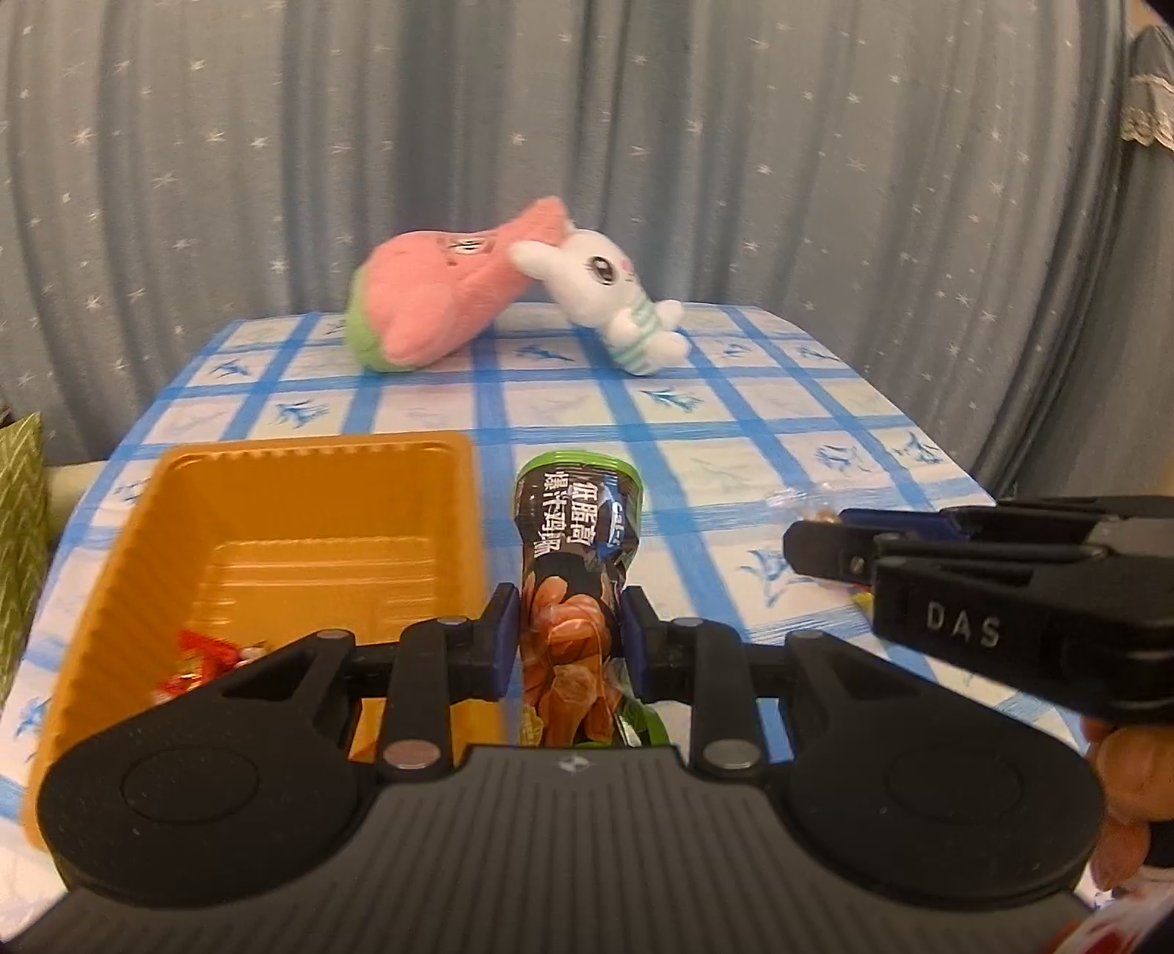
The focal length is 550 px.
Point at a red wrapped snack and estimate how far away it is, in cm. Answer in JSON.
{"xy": [206, 657], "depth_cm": 21.5}
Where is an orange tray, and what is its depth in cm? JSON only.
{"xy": [111, 588], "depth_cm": 20.4}
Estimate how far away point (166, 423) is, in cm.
42.8
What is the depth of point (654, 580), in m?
0.34
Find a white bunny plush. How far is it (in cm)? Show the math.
Location: (624, 294)
Edge pixels: (551, 244), (680, 363)
Apparent size = sqrt((680 - 551)^2 + (363 - 244)^2) = 176 px
Real size: about 17.0 cm
Distance = focal length * real size / apparent size = 550 * 17.0 / 176 = 53.1 cm
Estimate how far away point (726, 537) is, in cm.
37.2
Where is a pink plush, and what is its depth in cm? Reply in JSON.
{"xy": [441, 294], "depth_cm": 47.1}
